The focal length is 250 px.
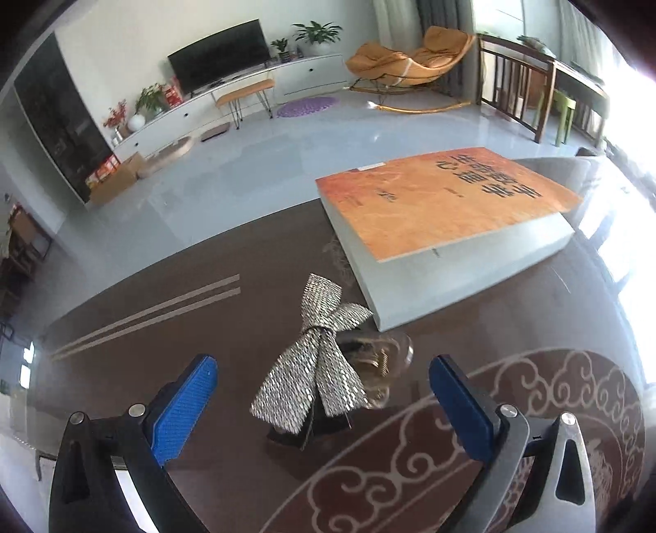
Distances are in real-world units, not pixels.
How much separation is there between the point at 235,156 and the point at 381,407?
1.745 metres

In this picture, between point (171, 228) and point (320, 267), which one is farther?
point (171, 228)

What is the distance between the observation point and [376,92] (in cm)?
155.4

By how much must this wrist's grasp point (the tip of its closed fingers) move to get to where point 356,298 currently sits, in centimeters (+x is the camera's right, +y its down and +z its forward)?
(2.4, -2.8, 4.1)

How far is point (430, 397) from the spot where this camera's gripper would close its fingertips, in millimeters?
71

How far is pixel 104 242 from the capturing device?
141.2cm

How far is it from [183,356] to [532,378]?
0.255 metres

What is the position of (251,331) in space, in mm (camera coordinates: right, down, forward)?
(-49, 30, 175)

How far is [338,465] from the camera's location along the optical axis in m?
0.120

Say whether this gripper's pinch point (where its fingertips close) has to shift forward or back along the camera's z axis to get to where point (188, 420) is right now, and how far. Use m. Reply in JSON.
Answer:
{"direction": "back", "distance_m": 0.052}

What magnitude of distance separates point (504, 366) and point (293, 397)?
0.135 metres

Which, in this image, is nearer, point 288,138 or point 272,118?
point 288,138

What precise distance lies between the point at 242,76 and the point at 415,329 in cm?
253.2

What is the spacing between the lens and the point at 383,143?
3.968ft

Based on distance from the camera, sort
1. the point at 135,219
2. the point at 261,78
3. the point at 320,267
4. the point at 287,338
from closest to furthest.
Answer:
1. the point at 287,338
2. the point at 320,267
3. the point at 135,219
4. the point at 261,78

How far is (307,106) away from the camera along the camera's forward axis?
1692 millimetres

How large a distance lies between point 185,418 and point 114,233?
2.078 metres

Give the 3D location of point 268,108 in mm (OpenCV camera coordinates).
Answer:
(-460, -1576, 1793)

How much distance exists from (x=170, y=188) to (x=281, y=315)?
1.826 metres

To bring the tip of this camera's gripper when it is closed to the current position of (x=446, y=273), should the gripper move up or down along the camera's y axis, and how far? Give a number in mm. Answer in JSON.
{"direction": "up", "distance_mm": 44}

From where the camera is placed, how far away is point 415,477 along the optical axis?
0.107 meters

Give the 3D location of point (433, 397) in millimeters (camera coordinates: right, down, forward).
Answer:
(66, 64, 130)

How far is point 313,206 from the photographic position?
23.1cm

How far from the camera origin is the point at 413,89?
1615mm

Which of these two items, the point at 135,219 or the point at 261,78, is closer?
the point at 135,219

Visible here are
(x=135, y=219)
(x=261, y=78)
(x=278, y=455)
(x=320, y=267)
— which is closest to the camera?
(x=278, y=455)

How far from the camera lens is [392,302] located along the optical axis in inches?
5.67
